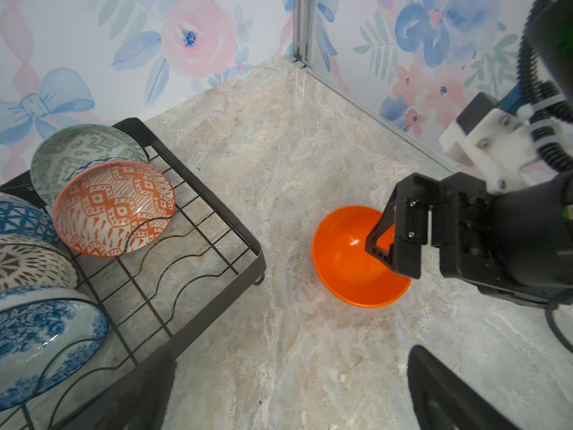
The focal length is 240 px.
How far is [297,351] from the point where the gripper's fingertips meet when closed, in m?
0.197

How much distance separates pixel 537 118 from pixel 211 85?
0.518m

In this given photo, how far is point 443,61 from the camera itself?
0.389 meters

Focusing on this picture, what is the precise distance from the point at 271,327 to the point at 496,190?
0.244 meters

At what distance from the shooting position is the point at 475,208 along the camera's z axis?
154 mm

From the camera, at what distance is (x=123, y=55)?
0.393m

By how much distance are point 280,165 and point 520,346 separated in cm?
37.9

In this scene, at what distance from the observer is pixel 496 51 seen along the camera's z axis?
1.096ft

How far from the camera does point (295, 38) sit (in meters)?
0.572

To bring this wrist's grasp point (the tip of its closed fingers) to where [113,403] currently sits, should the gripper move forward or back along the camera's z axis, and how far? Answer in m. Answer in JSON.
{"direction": "back", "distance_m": 0.028}

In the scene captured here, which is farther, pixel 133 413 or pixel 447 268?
pixel 447 268

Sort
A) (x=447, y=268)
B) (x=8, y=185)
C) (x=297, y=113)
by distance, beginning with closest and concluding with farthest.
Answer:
1. (x=447, y=268)
2. (x=8, y=185)
3. (x=297, y=113)

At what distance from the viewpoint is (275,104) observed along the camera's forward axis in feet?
1.570

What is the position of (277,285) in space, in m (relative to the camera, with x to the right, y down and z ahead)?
(-0.011, 0.085, 0.304)

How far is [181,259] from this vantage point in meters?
0.308

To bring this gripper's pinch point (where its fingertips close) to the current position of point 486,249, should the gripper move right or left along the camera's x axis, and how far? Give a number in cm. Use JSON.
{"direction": "right", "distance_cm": 12.4}

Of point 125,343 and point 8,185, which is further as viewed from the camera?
point 8,185

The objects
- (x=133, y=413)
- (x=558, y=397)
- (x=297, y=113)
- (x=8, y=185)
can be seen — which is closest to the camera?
(x=133, y=413)

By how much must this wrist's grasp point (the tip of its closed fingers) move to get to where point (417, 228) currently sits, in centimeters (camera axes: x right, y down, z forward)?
(9.1, -4.4, 7.4)

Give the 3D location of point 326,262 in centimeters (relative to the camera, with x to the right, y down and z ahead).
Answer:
(4.8, 5.3, 28.2)

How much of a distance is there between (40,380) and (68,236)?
0.133 metres

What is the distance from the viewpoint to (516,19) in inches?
11.99

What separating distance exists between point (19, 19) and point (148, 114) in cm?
17.9

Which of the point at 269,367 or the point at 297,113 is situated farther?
the point at 297,113

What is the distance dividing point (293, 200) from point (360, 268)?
0.447ft

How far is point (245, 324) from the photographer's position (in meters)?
0.282

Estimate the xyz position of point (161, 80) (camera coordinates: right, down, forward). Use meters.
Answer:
(-0.228, -0.229, 0.449)
